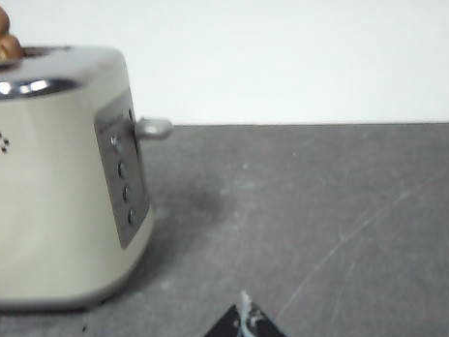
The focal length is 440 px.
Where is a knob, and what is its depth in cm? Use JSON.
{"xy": [152, 127], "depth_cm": 35.5}
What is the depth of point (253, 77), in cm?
72.1
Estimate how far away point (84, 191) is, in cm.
30.1
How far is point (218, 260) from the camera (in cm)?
40.7
